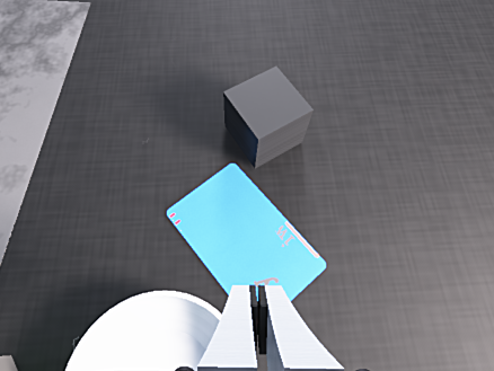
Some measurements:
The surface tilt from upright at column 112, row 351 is 56 deg.
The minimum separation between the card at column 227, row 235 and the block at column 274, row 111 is 0.008 m.
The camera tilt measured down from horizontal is 67 deg.
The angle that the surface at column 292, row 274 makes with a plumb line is 90 deg.
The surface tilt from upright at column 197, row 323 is 53 deg.
